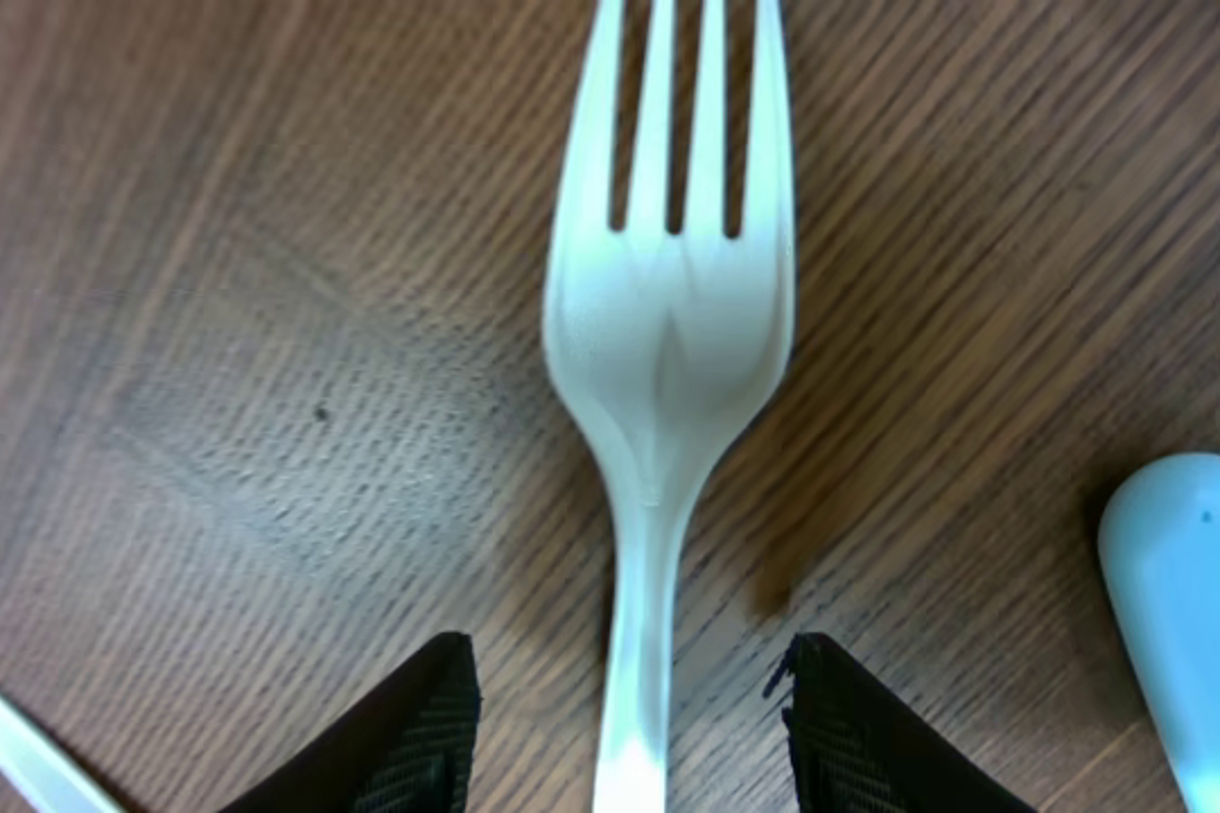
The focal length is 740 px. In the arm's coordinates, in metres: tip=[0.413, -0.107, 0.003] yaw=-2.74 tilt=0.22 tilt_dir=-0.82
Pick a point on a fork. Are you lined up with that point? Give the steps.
Fork: pixel (669, 303)
Where the gripper would land: (635, 628)
Error right in the image ≈ 0.003 m
Error up in the image ≈ 0.046 m
Image right, in the arm's axes = (cos(yaw), sin(yaw)) = (cos(-2.74), sin(-2.74)) = (-0.920, -0.391)
Image up, in the arm's axes = (-sin(yaw), cos(yaw)) = (0.391, -0.920)
Move = error right * image right + error up * image up = 0.003 * (-0.920, -0.391) + 0.046 * (0.391, -0.920) = (0.015, -0.043) m
Goal = tip + move = (0.413, -0.107) + (0.015, -0.043) = (0.428, -0.150) m
Length of the move = sqrt(0.015^2 + (-0.043)^2) = 0.046 m
Lined up (within 0.02 m)? 0.046 >= 0.02, so no
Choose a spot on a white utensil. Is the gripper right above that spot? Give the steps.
White utensil: pixel (1191, 531)
Where the gripper would land: (635, 628)
Error right in the image ≈ 0.070 m
Error up in the image ≈ 0.020 m
Image right, in the arm's axes = (cos(yaw), sin(yaw)) = (cos(-2.74), sin(-2.74)) = (-0.920, -0.391)
Image up, in the arm's axes = (-sin(yaw), cos(yaw)) = (0.391, -0.920)
Move = error right * image right + error up * image up = 0.070 * (-0.920, -0.391) + 0.020 * (0.391, -0.920) = (-0.057, -0.046) m
Goal = tip + move = (0.413, -0.107) + (-0.057, -0.046) = (0.356, -0.153) m
Length of the move = sqrt((-0.057)^2 + (-0.046)^2) = 0.073 m
Lined up (within 0.02 m)? 0.073 >= 0.02, so no
